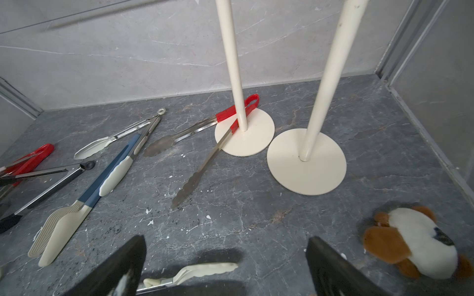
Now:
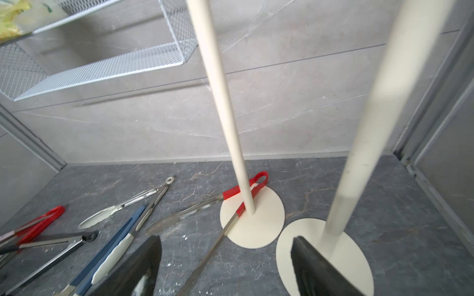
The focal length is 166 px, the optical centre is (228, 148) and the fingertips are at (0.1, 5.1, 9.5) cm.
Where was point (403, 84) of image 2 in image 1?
out of view
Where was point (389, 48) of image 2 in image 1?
out of view
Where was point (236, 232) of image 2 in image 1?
[230, 146]
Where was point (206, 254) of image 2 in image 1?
[204, 163]
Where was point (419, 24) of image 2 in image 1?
out of view
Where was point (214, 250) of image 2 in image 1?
[211, 160]
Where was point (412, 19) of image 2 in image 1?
out of view
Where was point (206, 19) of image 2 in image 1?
out of view
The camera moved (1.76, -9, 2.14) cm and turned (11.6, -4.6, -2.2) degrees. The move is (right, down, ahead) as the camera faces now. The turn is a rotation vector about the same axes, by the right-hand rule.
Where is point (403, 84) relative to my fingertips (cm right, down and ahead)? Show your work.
Same point in image 1: out of view, so can't triangulate
Depth ~ 9.5 cm
Right of the camera ~ 10.0 cm
Down from the camera ~ -3.4 cm
From the fingertips = (right, down, depth) - fingertips = (10.0, -3.4, 9.5) - (0.1, 5.1, 9.5) = (9.9, -8.5, 0.0) cm
Between the fingers? no
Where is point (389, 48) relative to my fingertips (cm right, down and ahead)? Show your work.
Same point in image 1: out of view, so can't triangulate
Depth ~ 9.2 cm
Right of the camera ~ 9.0 cm
Down from the camera ~ -5.2 cm
From the fingertips = (right, down, depth) - fingertips = (9.0, -5.2, 9.2) - (0.1, 5.1, 9.5) = (8.9, -10.3, -0.3) cm
Between the fingers? no
